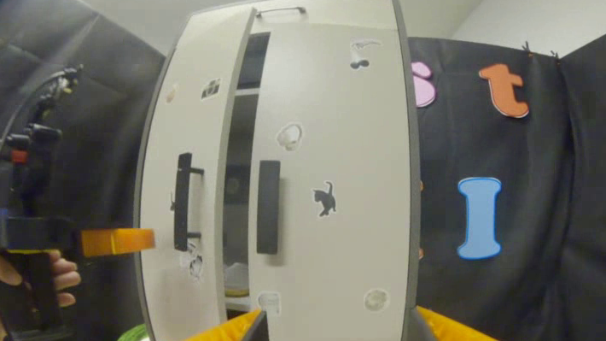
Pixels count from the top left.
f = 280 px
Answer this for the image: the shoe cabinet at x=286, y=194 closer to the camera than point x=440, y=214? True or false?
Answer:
True.
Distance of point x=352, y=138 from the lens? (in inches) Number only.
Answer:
17.6
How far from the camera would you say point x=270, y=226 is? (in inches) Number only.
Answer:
16.5
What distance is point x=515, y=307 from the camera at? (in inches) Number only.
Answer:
27.2
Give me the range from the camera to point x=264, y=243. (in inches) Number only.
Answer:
16.4
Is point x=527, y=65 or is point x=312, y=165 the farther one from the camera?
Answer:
point x=527, y=65
